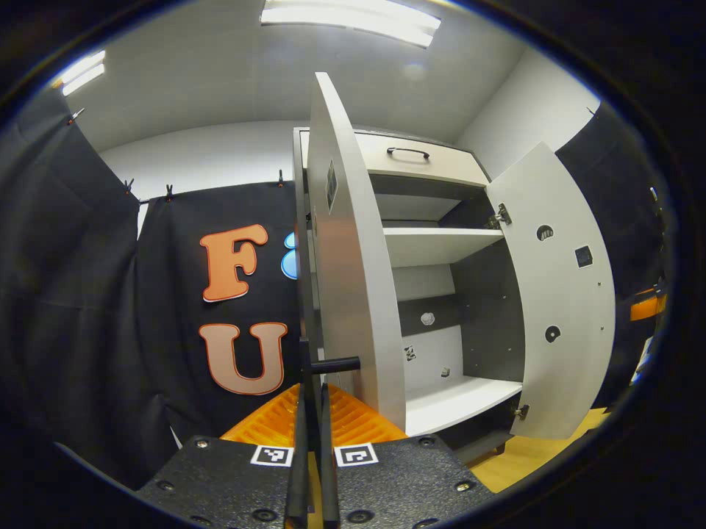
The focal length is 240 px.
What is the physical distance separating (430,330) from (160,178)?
187.4 cm

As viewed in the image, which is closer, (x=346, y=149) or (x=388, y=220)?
(x=346, y=149)

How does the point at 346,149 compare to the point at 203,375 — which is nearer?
the point at 346,149

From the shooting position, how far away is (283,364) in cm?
70.6

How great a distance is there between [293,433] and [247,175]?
158.3cm

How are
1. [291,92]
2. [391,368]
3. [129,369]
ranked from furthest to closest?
[291,92] > [129,369] > [391,368]

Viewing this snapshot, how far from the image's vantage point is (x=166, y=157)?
3.906 feet

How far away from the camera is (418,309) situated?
685 millimetres

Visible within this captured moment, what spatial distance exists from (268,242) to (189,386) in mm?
703

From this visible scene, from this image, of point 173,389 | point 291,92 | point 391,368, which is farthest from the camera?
point 291,92

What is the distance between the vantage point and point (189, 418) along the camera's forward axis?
0.53 metres

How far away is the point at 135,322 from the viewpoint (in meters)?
0.56

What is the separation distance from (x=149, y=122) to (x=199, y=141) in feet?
2.31

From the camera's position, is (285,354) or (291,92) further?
(291,92)

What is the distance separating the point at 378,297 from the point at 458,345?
2.408 ft

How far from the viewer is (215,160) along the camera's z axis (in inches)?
50.78

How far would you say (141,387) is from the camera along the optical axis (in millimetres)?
459

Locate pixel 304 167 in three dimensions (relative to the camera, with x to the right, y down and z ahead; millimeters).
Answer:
(-85, -208, 403)

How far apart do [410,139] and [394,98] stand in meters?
1.44

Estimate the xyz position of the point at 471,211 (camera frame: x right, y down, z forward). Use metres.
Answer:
(0.358, -0.174, 0.621)

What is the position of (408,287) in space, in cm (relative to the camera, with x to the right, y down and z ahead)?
(17.1, 7.9, 70.3)

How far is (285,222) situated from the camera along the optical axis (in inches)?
33.98

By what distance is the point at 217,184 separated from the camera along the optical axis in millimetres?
1185
